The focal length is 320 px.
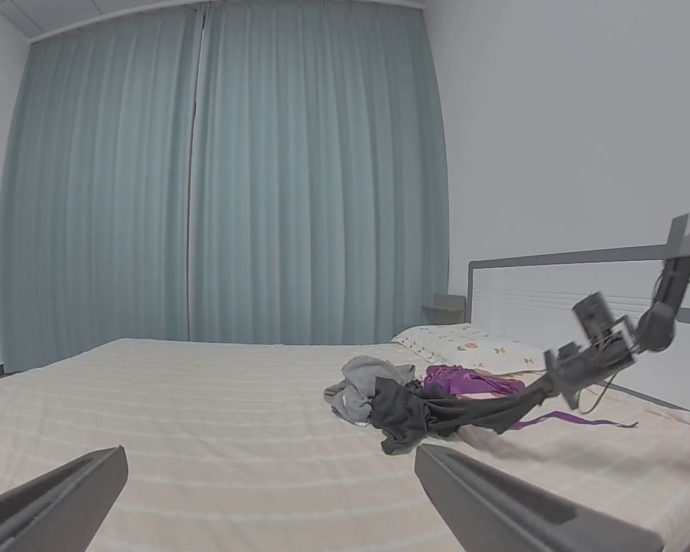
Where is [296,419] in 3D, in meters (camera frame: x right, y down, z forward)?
(-0.105, 0.337, 0.688)

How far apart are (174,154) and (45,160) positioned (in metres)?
1.06

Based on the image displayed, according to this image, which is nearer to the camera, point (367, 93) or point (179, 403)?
point (179, 403)

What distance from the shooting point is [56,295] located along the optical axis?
1590mm

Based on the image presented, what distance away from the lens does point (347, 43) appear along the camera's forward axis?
6.633 ft

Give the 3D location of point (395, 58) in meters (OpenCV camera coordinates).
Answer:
(0.428, -1.574, 2.085)

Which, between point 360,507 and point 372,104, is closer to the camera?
point 360,507

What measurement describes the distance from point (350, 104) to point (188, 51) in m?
1.22

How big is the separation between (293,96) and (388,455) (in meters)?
2.11

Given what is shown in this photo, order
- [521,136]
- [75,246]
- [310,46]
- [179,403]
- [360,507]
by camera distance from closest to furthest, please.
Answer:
[360,507] < [179,403] < [521,136] < [75,246] < [310,46]

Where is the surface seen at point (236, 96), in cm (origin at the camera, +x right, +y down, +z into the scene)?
(-67.0, -121.6, 186.2)

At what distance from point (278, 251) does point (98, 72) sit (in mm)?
1981

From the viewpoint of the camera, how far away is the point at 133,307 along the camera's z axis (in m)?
1.71

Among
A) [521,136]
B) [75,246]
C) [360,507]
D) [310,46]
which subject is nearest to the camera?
[360,507]

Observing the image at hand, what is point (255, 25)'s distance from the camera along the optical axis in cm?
189.8

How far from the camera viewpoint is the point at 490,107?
159.4 centimetres

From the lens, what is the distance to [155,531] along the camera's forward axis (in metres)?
0.28

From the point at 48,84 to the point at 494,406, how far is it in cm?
325.2

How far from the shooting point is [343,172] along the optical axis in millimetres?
1993

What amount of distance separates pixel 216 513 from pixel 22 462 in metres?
0.38

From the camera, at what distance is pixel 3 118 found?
1.38 metres

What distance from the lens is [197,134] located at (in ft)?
5.93

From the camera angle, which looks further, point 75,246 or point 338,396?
point 75,246
